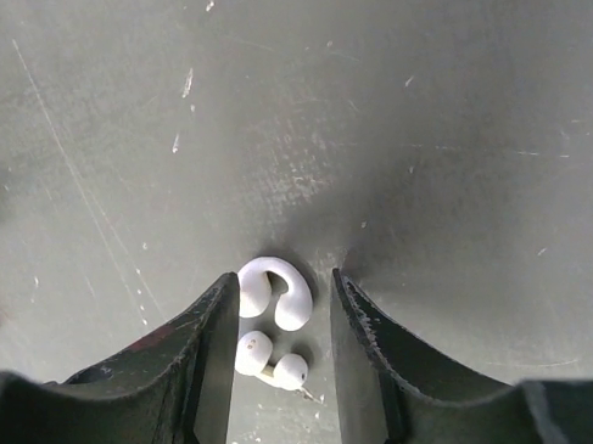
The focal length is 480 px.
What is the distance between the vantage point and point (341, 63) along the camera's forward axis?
12.2 cm

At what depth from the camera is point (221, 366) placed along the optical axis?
3.99 inches

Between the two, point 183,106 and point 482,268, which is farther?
point 183,106

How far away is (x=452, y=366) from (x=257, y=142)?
9.0 centimetres

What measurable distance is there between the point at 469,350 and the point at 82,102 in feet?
0.52

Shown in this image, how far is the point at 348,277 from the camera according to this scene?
0.496 ft

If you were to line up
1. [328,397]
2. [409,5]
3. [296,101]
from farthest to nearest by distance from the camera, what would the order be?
1. [328,397]
2. [296,101]
3. [409,5]

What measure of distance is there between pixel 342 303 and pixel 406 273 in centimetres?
3.3

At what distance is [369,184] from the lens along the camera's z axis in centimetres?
13.3

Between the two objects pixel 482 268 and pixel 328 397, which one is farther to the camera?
pixel 328 397

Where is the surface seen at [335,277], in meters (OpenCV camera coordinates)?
(0.011, 0.016, 0.139)

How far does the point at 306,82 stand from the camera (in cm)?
12.9

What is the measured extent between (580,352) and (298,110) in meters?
0.10

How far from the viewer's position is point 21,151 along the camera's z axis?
0.21 meters

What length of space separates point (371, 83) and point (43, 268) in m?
0.20

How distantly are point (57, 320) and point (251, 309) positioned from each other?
0.15 metres

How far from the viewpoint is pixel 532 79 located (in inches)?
4.06

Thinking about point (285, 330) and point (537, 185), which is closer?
point (537, 185)

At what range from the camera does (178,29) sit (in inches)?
5.55

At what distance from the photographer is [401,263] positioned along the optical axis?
0.14 metres

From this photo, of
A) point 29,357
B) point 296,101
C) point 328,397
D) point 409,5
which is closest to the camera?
point 409,5

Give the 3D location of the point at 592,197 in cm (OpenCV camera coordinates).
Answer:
(6.8, -0.6, 10.8)

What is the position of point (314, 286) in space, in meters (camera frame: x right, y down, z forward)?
(0.006, 0.021, 0.160)
